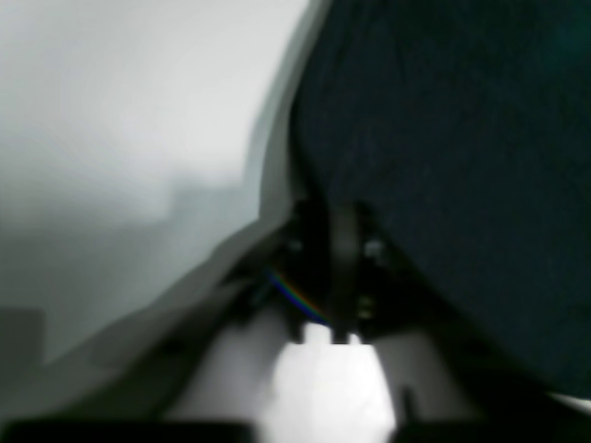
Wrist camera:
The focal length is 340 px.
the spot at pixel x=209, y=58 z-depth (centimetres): 12.7
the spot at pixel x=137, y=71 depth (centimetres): 12.1
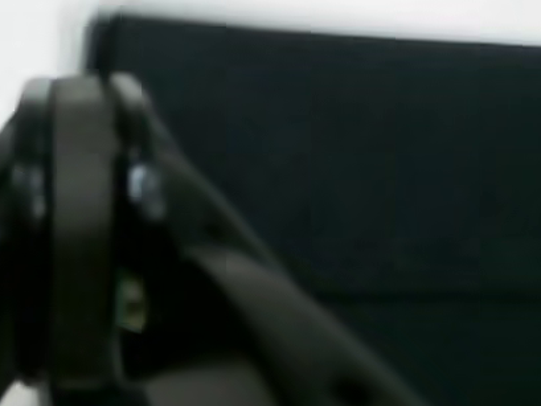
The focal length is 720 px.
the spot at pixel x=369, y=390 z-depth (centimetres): 7.1
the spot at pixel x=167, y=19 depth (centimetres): 23.6
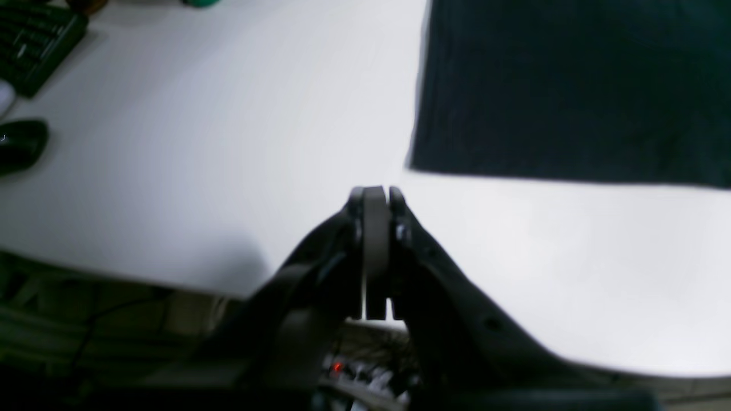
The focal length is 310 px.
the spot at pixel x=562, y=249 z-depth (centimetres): 22.7
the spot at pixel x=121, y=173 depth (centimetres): 31.0
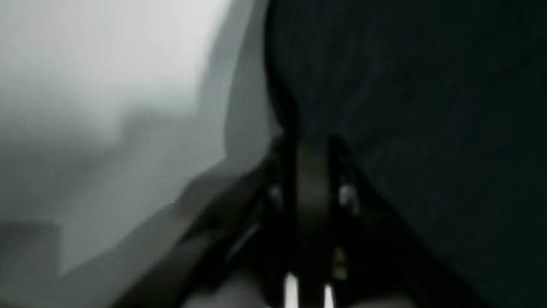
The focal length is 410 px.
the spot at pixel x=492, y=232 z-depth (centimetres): 15.3
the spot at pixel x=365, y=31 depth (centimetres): 15.1
